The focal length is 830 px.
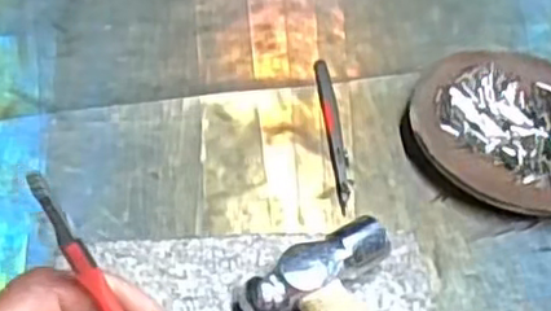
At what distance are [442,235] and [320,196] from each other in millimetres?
64

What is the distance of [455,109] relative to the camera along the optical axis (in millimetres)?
473

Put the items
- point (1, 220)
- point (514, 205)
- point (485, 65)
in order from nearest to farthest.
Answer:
point (1, 220)
point (514, 205)
point (485, 65)

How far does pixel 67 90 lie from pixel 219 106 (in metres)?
0.08

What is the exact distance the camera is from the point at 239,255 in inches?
12.90

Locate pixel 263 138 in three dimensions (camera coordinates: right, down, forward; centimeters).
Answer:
(-0.7, -0.9, 44.8)

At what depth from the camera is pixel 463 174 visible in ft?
1.44

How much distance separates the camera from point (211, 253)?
32.7 cm

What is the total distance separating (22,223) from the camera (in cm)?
38.6

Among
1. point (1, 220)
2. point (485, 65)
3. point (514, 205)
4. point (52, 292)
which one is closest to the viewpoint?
point (52, 292)

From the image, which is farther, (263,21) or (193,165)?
(263,21)

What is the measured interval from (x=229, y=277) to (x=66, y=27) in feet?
0.77

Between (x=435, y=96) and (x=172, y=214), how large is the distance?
166 mm

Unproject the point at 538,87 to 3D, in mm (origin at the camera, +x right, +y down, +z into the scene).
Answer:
(150, -39, 489)

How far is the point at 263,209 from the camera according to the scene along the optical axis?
415mm

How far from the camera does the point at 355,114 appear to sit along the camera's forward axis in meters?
0.47

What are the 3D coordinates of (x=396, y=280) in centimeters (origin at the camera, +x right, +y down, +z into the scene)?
(4.7, 4.9, 32.9)

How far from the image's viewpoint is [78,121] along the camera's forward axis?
1.443ft

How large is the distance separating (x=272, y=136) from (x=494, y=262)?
0.13m

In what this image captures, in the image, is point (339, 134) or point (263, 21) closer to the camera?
point (339, 134)

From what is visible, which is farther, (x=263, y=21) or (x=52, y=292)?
(x=263, y=21)

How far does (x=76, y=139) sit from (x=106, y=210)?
51 mm

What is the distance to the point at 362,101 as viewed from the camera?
47.4 centimetres
